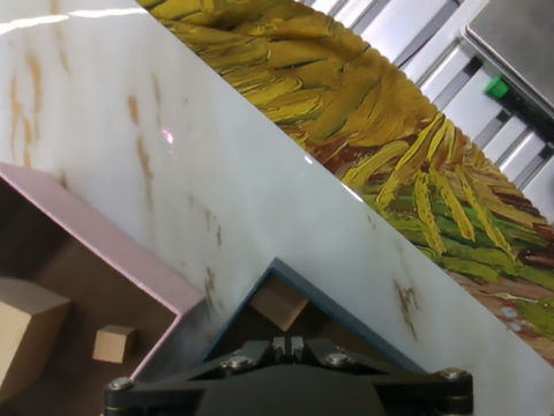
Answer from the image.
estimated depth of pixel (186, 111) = 370 millimeters
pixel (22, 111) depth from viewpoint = 374 millimeters
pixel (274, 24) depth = 364 millimeters
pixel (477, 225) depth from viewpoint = 361 millimeters
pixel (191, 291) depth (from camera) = 352 millimeters
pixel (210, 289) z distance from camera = 368 millimeters
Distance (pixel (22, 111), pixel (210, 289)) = 181 millimeters
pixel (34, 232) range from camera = 371 millimeters
